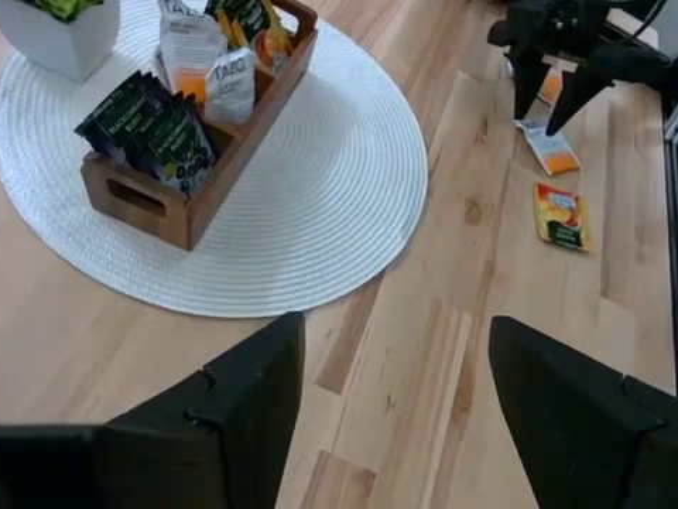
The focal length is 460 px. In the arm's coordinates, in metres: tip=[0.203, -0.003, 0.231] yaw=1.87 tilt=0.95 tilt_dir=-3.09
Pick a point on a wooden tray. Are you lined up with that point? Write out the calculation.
Wooden tray: pixel (129, 195)
Going straight down, the gripper lands at: (263, 468)
Error right in the picture ≈ -0.120 m
Error up in the picture ≈ 0.163 m
Picture right, in the arm's axes = (cos(yaw), sin(yaw)) = (cos(1.87), sin(1.87)) = (-0.295, 0.956)
Picture up, in the arm's axes = (-sin(yaw), cos(yaw)) = (-0.956, -0.295)
Move = error right · picture right + error up · picture up = -0.120 · (-0.295, 0.956) + 0.163 · (-0.956, -0.295) = (-0.120, -0.163) m
New position = tip + move = (0.203, -0.003) + (-0.120, -0.163) = (0.083, -0.166) m
Distance to move = √((-0.120)² + (-0.163)²) = 0.202 m
Lined up (within 0.02 m)? 0.202 ≥ 0.02, so no
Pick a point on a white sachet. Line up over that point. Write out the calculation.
White sachet: pixel (229, 82)
Going straight down, the gripper lands at: (263, 468)
Error right in the picture ≈ -0.071 m
Error up in the picture ≈ 0.259 m
Picture right, in the arm's axes = (cos(yaw), sin(yaw)) = (cos(1.87), sin(1.87)) = (-0.295, 0.956)
Picture up, in the arm's axes = (-sin(yaw), cos(yaw)) = (-0.956, -0.295)
Move = error right · picture right + error up · picture up = -0.071 · (-0.295, 0.956) + 0.259 · (-0.956, -0.295) = (-0.227, -0.144) m
New position = tip + move = (0.203, -0.003) + (-0.227, -0.144) = (-0.024, -0.147) m
Distance to move = √((-0.227)² + (-0.144)²) = 0.269 m
Lined up before the move (within 0.02 m)? 0.269 ≥ 0.02, so no
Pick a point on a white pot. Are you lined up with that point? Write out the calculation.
White pot: pixel (69, 48)
Going straight down, the gripper lands at: (263, 468)
Error right in the picture ≈ -0.190 m
Error up in the picture ≈ 0.274 m
Picture right, in the arm's axes = (cos(yaw), sin(yaw)) = (cos(1.87), sin(1.87)) = (-0.295, 0.956)
Picture up, in the arm's axes = (-sin(yaw), cos(yaw)) = (-0.956, -0.295)
Move = error right · picture right + error up · picture up = -0.190 · (-0.295, 0.956) + 0.274 · (-0.956, -0.295) = (-0.206, -0.262) m
New position = tip + move = (0.203, -0.003) + (-0.206, -0.262) = (-0.003, -0.265) m
Distance to move = √((-0.206)² + (-0.262)²) = 0.333 m
Lined up (within 0.02 m)? 0.333 ≥ 0.02, so no
